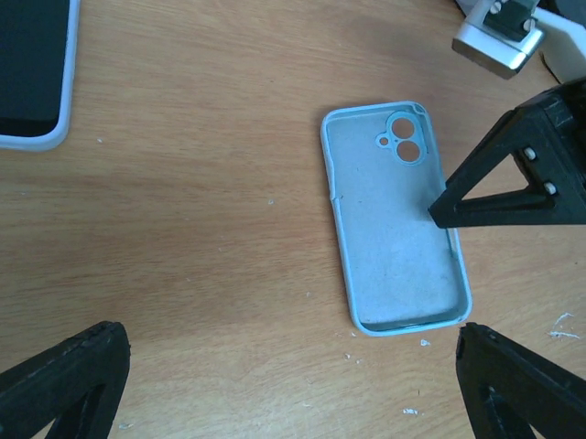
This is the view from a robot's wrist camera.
Query: Seen from the camera, to align the gripper with the phone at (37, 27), should I move the phone left or right?
Result: right
Query: Would an arrow drawn from the gripper pointing away from the phone aim to the right or left?
Result: right
